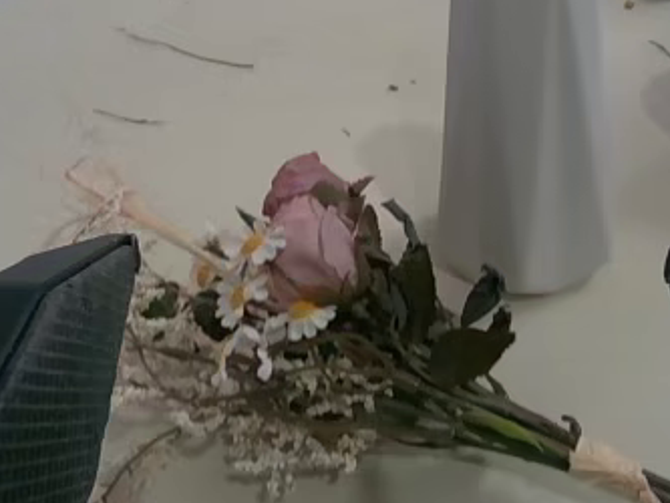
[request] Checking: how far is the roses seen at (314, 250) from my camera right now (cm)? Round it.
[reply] 24cm
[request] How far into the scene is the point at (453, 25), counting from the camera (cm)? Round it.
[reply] 27cm
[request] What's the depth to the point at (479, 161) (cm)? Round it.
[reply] 29cm
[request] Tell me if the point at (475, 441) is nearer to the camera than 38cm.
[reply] Yes
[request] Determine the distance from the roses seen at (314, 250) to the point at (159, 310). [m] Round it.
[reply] 0.07m
